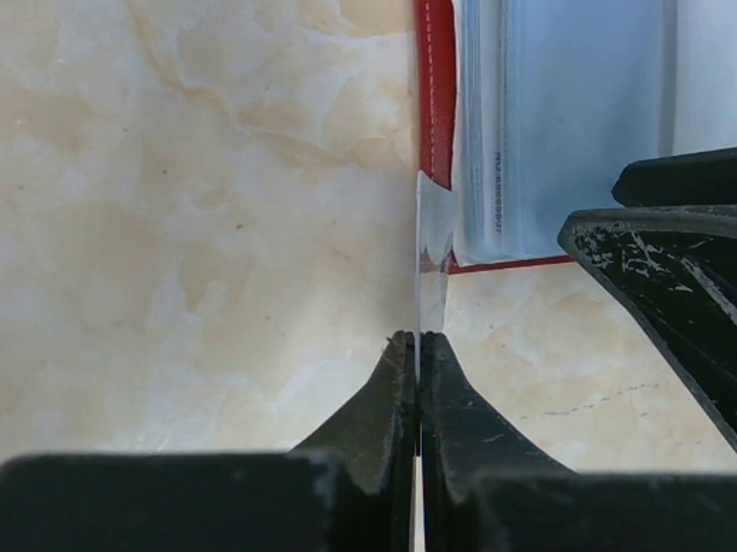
The photo places the card holder seen at (435, 98) at a depth of 18.5 cm.
Between point (465, 233) and point (590, 222), the one that comes first in depth is point (590, 222).
The estimated distance from the marbled table seen at (93, 212) to the card holder seen at (435, 98) is 10.2 cm.
